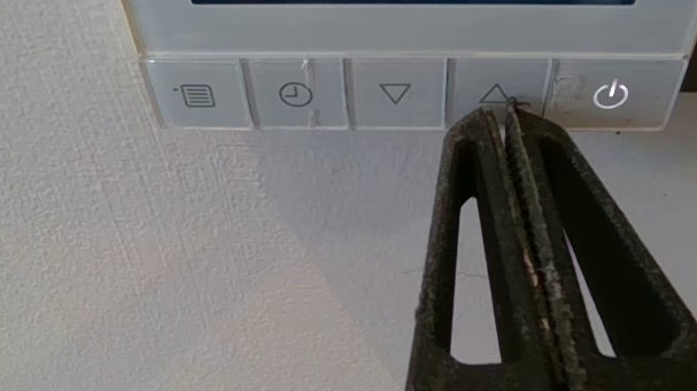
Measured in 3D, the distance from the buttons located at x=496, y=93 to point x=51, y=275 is 5.0 inches.
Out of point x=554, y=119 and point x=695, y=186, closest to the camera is point x=554, y=119.
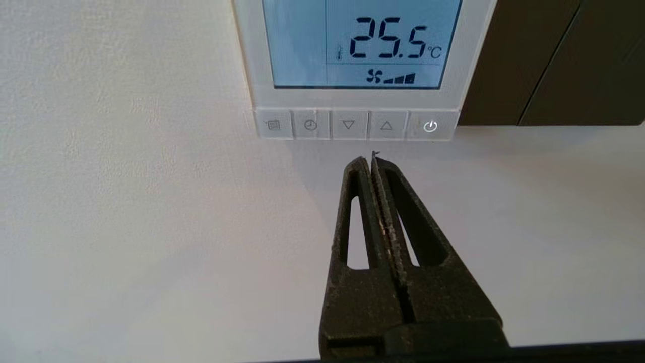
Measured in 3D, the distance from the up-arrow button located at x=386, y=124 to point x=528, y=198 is 5.0 inches.
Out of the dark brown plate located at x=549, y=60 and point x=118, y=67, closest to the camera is the dark brown plate located at x=549, y=60.
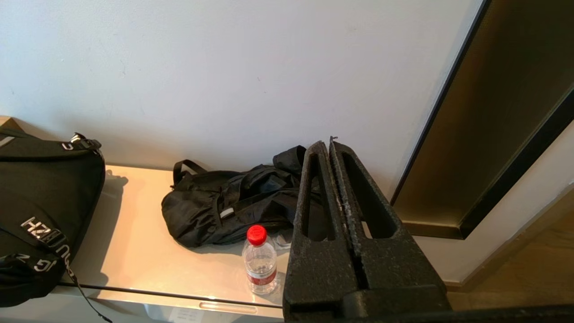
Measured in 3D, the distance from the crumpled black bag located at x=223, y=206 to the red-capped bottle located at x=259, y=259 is 8.5 inches.
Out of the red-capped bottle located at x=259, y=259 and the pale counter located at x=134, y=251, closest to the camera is the red-capped bottle.
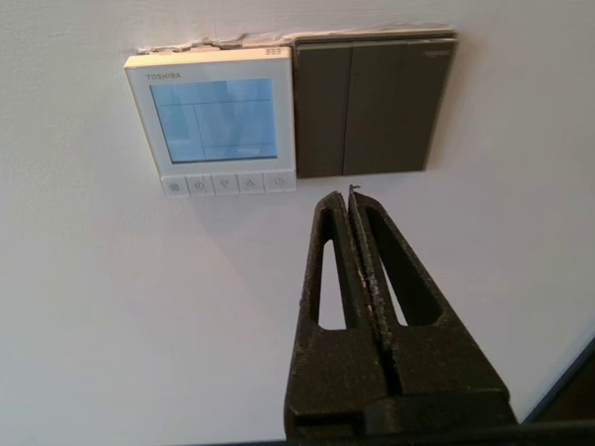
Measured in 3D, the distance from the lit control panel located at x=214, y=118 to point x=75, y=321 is 10.6 inches.
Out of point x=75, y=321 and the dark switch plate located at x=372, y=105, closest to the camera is the dark switch plate located at x=372, y=105.
